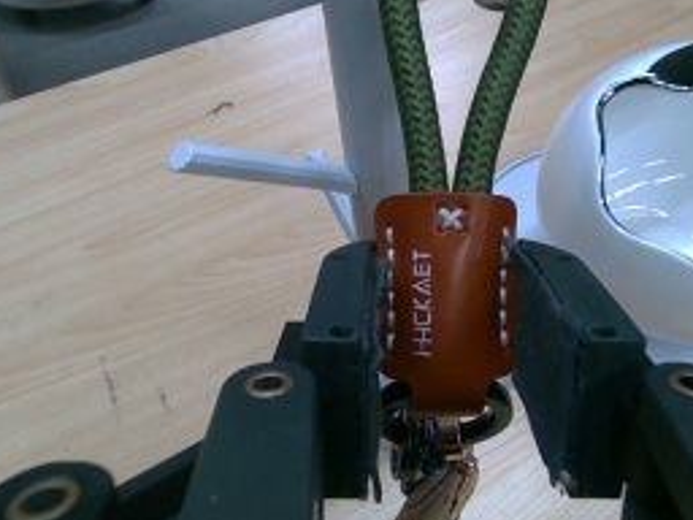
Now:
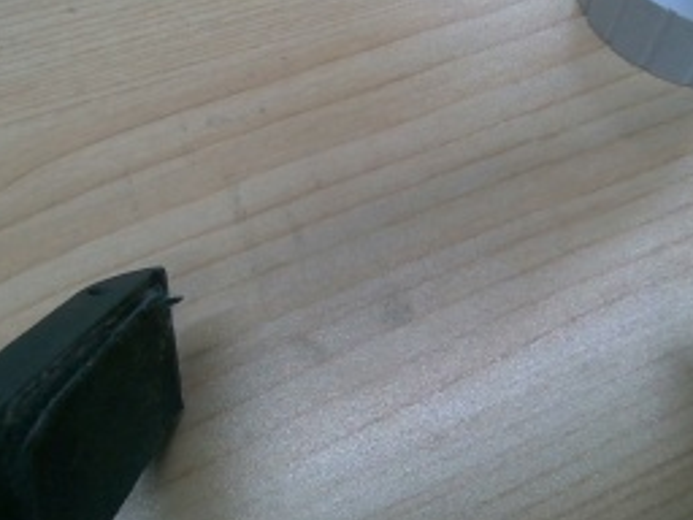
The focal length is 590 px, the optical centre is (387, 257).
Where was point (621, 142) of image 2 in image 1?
hidden
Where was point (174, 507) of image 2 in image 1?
out of view
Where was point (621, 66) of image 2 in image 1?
hidden
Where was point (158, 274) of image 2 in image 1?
on the gripper
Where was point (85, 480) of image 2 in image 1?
on the gripper
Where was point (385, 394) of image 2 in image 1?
out of view
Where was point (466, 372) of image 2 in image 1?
out of view
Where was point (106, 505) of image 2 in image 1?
on the gripper
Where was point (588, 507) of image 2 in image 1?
out of view
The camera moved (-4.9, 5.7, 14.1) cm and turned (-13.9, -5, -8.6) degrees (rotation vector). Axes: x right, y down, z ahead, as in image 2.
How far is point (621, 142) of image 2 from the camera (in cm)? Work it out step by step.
Same point in image 1: hidden, so can't triangulate
Depth by eye ≈ 11.8 cm
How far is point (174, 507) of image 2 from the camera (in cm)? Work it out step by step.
Same point in image 1: out of view, so can't triangulate
Depth by eye ≈ 8.9 cm
